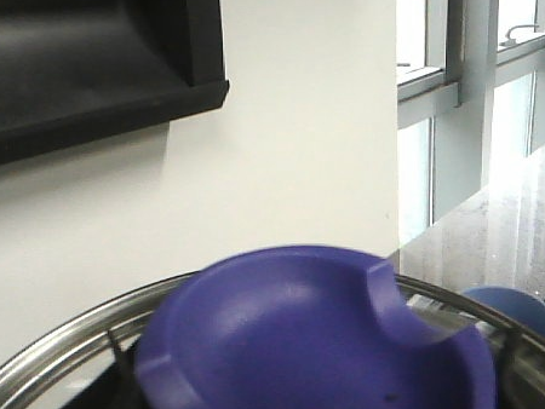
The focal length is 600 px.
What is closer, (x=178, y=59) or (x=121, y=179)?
(x=178, y=59)

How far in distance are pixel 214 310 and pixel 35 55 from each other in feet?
1.09

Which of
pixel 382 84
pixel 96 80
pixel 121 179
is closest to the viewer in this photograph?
pixel 96 80

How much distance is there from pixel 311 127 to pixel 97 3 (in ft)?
1.03

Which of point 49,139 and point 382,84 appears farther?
point 382,84

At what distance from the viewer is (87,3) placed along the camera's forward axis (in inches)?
17.08

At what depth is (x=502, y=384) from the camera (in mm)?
98

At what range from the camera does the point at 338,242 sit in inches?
30.92

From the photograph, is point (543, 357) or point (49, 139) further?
point (49, 139)

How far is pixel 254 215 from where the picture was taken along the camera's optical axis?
64.8 cm

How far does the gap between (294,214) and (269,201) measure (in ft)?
0.17

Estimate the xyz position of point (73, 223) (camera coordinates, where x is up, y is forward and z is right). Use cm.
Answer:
(-1.5, 47.9, -15.4)

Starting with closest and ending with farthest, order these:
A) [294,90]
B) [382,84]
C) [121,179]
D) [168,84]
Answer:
[168,84] → [121,179] → [294,90] → [382,84]

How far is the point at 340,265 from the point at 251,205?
51.5 cm

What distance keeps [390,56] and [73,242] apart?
1.649 ft

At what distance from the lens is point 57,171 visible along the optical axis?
460mm

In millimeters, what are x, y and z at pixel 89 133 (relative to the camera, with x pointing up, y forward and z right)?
(47, 404, -120)

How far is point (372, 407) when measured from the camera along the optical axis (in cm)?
10.6

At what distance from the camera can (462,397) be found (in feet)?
0.33

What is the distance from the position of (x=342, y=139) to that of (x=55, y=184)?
15.25 inches

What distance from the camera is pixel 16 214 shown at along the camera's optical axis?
1.447ft

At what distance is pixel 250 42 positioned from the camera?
1.950 feet

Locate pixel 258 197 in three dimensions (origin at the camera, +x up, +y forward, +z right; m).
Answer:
(0.007, 0.648, -0.015)
